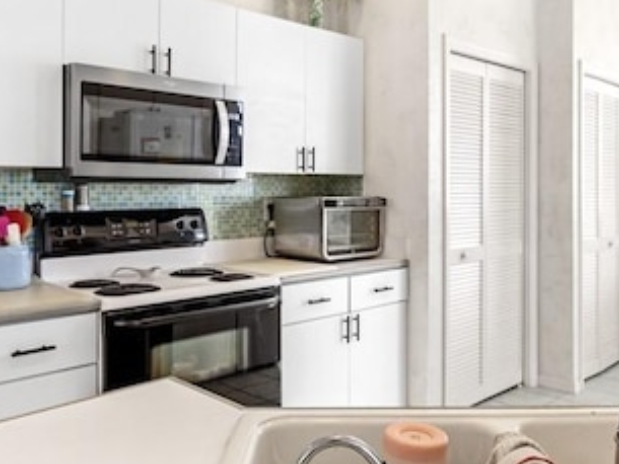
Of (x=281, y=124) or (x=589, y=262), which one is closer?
(x=281, y=124)

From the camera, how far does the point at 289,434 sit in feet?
3.43

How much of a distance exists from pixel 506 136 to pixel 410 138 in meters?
0.89

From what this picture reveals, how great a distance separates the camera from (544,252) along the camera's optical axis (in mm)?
4007

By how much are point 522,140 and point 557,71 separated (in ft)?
1.60

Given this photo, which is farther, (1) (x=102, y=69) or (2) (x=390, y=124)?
(2) (x=390, y=124)

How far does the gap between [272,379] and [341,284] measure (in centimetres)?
57

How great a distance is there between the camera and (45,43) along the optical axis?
2361 millimetres

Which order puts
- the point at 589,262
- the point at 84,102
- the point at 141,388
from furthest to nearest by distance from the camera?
1. the point at 589,262
2. the point at 84,102
3. the point at 141,388

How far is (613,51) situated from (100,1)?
3529mm

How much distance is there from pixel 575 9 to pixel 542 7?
0.21 metres

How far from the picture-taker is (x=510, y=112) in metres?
3.86

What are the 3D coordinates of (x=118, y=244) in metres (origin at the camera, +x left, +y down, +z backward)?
(0.83, 0.05, -2.85)

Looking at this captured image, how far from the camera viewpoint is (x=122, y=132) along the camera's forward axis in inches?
99.9

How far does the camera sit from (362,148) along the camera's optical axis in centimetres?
350

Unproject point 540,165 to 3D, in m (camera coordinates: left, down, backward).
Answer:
(-1.50, -0.44, -4.01)

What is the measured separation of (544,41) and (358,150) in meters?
1.56

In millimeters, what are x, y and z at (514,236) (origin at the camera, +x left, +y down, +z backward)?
(-1298, 21, -3930)

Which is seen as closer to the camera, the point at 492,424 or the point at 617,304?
the point at 492,424

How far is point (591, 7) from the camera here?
404 centimetres

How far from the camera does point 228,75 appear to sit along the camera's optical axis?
291 cm

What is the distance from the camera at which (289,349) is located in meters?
2.82

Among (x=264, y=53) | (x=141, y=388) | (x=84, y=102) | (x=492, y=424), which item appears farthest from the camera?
(x=264, y=53)
